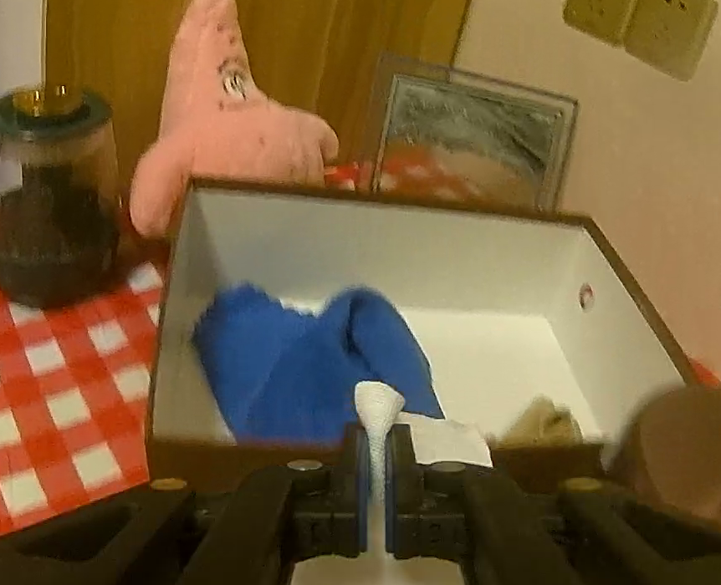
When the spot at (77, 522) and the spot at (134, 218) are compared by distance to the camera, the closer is the spot at (77, 522).
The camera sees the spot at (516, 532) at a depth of 7.8 centimetres.
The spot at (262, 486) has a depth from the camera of 9.5 centimetres.
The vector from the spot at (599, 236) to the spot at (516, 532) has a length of 46.7 centimetres.
